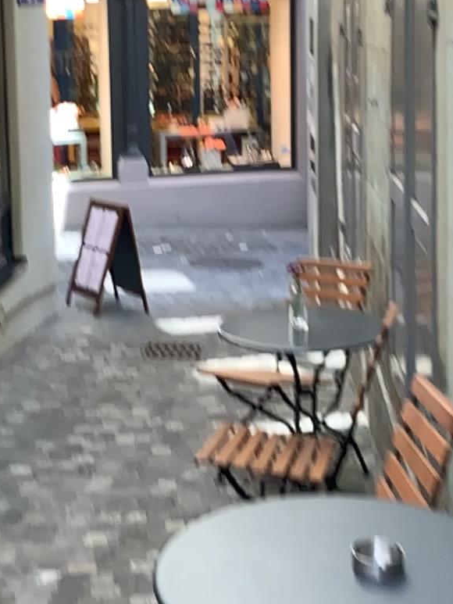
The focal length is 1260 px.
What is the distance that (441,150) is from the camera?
3.25m

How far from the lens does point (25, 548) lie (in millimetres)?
4380

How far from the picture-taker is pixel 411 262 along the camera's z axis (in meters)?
4.63

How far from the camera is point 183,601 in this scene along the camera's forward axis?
6.23ft

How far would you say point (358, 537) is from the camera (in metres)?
2.04

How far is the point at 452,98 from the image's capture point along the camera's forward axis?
3.09 metres
